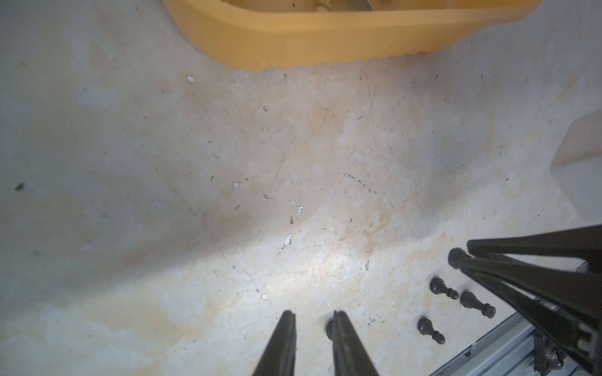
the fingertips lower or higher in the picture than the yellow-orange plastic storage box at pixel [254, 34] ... lower
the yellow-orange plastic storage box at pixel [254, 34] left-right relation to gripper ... left
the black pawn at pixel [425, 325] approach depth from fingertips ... 7.0 cm
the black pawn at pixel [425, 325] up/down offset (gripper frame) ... down by 11.4 cm
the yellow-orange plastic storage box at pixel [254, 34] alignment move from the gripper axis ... left by 2.0 cm and up by 10.3 cm
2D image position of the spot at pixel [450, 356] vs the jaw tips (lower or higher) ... lower
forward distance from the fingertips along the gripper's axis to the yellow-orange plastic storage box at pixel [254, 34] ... 3.5 cm
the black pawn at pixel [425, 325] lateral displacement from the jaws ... right by 11.8 cm
